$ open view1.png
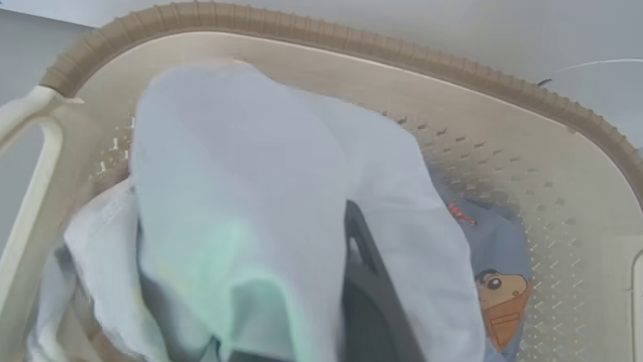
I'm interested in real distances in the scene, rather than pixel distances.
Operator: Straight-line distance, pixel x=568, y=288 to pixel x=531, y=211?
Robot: 4.8cm
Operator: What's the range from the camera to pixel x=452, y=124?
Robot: 22.0cm
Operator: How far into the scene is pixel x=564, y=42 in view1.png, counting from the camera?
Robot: 22.1cm
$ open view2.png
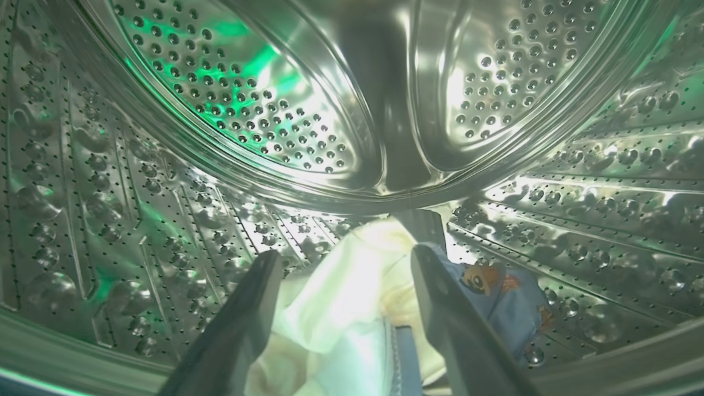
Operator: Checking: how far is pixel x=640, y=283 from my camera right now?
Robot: 21.5cm
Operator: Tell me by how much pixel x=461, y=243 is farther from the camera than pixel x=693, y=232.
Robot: 14.2cm
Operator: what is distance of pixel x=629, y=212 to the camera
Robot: 24.3cm
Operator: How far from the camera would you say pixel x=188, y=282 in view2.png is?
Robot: 29.1cm
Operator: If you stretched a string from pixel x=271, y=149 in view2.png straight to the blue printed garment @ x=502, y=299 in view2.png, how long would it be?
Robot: 28.9cm
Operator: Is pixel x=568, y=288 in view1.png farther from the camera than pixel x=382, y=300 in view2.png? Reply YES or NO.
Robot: YES
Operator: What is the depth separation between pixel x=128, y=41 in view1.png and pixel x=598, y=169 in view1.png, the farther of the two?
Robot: 4.8cm
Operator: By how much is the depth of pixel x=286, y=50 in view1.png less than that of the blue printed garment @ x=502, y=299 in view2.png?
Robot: 8.2cm
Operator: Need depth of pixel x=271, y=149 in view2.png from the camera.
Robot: 39.2cm
